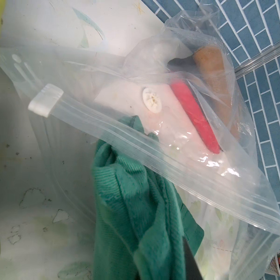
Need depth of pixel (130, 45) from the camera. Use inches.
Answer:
about 14.0 in
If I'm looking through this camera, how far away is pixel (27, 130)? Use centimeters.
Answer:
about 20.8 cm
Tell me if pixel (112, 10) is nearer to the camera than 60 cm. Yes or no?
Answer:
yes
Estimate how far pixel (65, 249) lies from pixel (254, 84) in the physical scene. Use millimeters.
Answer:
about 805 mm
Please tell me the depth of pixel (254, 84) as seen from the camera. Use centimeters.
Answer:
about 62.5 cm
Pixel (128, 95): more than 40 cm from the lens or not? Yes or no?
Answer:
no
